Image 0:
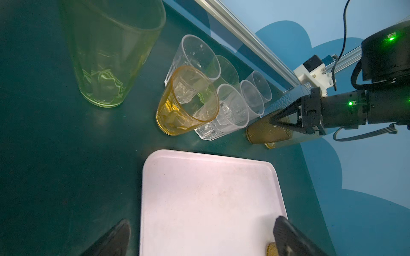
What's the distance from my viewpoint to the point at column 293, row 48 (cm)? ~56.2 cm.
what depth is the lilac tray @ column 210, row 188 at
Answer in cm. ~27.6 cm.
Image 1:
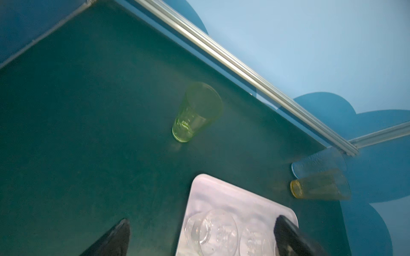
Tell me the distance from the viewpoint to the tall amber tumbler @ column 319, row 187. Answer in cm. ~42.8 cm.
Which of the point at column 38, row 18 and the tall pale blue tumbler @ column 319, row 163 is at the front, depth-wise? The point at column 38, row 18.
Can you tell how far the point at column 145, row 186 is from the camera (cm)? ~30.5 cm.
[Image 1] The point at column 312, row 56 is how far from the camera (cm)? ~46.9 cm.
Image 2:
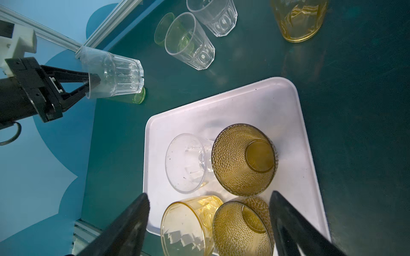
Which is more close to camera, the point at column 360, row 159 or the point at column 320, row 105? The point at column 360, row 159.
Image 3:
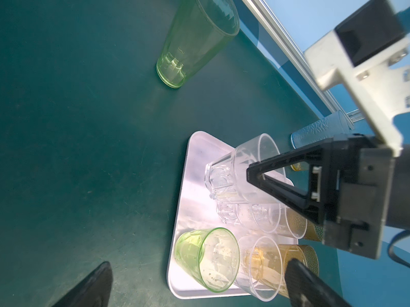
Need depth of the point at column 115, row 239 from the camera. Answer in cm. ~21.6 cm.
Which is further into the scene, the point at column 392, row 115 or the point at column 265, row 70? The point at column 265, row 70.
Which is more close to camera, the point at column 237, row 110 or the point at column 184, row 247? The point at column 184, row 247.
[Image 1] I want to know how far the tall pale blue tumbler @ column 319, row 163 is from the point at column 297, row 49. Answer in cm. ~35.3 cm.
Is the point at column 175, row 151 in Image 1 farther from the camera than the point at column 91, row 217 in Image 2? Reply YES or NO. NO.
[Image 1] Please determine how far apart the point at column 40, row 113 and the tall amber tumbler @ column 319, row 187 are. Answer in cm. ~70.0 cm.
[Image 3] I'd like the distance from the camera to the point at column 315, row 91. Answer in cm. ~68.0 cm.
